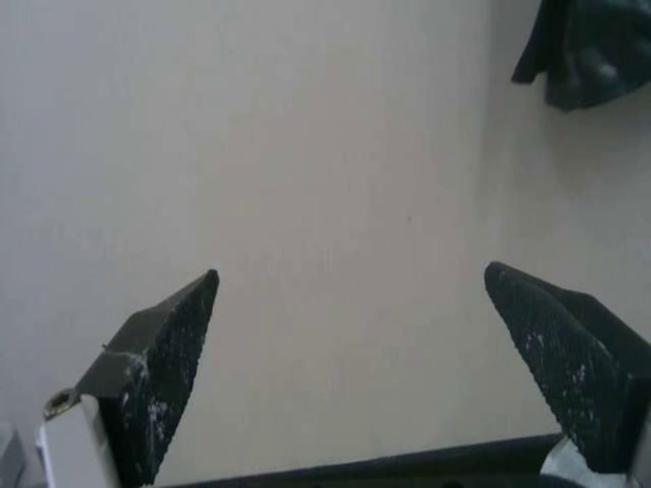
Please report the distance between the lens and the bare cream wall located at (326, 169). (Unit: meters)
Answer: 0.40 meters
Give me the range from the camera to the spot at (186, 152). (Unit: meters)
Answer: 0.41 meters
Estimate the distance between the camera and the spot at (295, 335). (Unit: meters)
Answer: 0.46 meters
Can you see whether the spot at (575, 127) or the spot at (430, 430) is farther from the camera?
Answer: The spot at (430, 430)
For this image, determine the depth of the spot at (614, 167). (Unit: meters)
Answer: 0.37 meters
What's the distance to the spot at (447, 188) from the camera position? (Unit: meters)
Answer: 0.40 meters
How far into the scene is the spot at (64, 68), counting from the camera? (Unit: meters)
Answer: 0.40 meters
